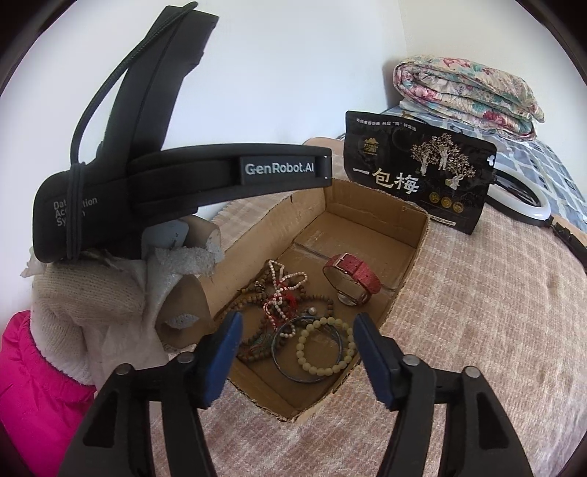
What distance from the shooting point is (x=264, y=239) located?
0.280m

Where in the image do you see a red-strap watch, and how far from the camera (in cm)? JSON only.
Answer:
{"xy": [354, 277], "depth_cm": 20.0}

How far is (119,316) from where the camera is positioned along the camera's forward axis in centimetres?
7.2

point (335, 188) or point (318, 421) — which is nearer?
point (318, 421)

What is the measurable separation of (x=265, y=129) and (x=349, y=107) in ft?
1.297

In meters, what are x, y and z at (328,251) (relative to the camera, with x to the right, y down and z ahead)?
(0.044, -0.004, 0.291)

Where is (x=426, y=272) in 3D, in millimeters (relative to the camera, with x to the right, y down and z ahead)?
(163, 22, 247)

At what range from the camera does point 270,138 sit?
0.460m

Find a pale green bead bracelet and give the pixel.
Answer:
[325, 347]

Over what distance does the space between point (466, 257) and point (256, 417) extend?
0.322 metres

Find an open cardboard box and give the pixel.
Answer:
[415, 250]

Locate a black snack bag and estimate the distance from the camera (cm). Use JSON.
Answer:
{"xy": [418, 173], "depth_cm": 27.8}

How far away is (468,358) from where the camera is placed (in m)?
0.164

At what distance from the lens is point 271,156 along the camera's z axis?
7.6cm

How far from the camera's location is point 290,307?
23.6cm

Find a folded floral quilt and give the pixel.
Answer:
(466, 95)

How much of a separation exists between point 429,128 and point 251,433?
408 millimetres

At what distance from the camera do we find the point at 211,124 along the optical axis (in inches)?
13.31

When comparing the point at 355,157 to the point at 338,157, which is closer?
the point at 355,157

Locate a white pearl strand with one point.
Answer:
(279, 295)

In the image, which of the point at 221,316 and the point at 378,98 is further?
the point at 378,98

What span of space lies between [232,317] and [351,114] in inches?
13.05

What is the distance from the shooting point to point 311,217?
33.0cm
